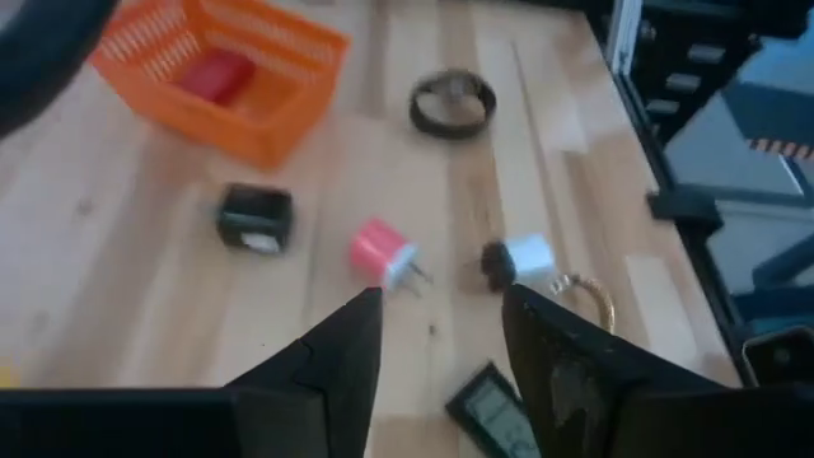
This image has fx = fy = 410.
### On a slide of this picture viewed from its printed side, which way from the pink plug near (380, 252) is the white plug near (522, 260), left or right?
right

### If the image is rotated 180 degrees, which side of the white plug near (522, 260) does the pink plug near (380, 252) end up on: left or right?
right

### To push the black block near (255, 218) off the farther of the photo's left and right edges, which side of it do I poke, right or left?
left

